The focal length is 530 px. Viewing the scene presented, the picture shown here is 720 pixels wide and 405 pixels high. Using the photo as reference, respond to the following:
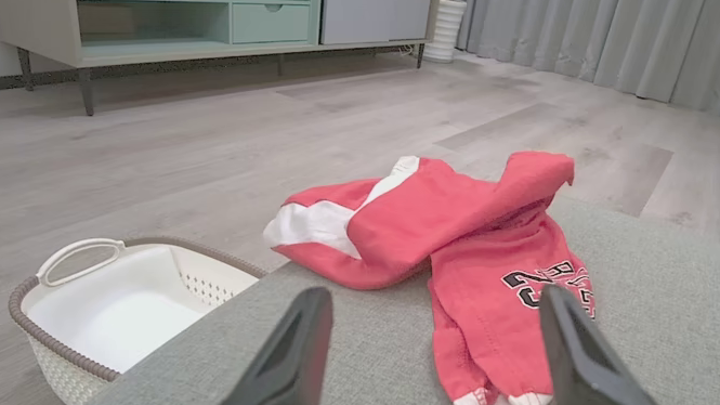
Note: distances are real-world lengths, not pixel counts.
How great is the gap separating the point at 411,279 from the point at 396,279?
1.7 cm

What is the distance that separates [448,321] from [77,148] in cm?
139.6

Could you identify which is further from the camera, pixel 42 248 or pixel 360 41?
pixel 360 41

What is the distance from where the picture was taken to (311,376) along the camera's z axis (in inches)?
3.45

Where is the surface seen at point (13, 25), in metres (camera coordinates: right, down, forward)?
(-0.980, -0.499, 1.682)

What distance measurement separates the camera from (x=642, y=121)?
8.723 ft

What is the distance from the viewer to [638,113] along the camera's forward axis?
286.1cm

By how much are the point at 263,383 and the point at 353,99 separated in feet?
7.256

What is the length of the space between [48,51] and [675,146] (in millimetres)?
2375

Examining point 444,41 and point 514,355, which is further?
point 444,41

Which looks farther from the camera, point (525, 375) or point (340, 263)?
point (340, 263)

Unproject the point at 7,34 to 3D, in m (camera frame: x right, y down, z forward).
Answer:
(-1.015, -0.482, 1.709)

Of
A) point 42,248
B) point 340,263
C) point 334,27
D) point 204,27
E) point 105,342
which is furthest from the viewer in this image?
point 334,27

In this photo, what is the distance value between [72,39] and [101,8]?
34.2 centimetres

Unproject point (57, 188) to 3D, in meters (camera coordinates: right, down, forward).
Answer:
(-0.643, -0.025, 1.230)

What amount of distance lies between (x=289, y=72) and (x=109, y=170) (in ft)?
4.493

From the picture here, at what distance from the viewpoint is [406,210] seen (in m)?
0.348

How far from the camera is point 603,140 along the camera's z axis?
218.4 cm

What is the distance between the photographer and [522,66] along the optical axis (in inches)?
149.02

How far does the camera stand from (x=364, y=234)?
13.04 inches

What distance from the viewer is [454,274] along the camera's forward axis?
1.030 ft

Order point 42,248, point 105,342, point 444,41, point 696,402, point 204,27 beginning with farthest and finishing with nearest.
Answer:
point 444,41 → point 204,27 → point 42,248 → point 105,342 → point 696,402

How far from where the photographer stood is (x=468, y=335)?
26.6cm
